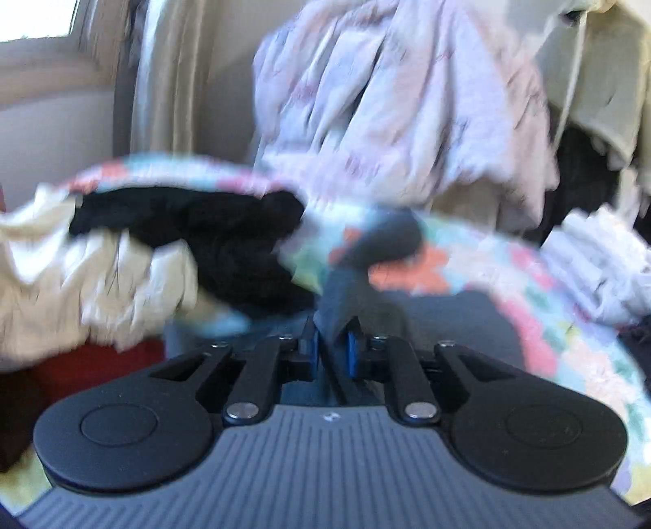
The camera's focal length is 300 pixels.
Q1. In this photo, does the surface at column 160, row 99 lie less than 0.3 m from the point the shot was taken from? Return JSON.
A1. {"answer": false}

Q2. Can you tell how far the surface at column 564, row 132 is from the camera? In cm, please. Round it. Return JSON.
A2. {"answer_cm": 77}

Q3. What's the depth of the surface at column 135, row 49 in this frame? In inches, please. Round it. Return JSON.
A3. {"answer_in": 24}

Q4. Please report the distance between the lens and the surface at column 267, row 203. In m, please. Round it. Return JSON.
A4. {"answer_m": 0.35}

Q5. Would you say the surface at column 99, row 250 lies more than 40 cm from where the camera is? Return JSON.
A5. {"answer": false}

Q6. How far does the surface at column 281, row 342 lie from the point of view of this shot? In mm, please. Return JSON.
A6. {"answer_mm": 95}

